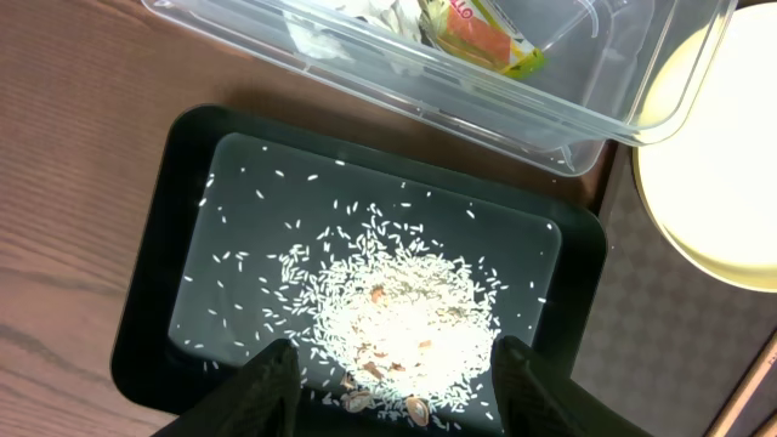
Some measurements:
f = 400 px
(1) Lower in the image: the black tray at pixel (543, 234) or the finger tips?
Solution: the finger tips
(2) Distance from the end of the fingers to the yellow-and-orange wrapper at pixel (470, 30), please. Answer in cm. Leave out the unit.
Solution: 22.6
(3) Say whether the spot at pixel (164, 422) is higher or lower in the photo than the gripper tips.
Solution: lower
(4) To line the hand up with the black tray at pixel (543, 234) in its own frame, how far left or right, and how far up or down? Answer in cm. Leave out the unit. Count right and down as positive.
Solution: [10.5, 5.7]
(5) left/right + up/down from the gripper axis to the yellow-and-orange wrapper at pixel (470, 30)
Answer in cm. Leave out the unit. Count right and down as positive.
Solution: [5.1, -7.0]
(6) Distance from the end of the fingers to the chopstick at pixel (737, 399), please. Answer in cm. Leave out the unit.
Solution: 31.6
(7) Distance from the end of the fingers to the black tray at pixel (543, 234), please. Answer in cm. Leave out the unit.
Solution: 20.7
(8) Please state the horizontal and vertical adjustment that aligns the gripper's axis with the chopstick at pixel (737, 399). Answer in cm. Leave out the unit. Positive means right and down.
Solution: [24.3, 16.2]
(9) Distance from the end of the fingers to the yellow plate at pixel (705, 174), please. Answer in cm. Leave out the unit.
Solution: 28.7
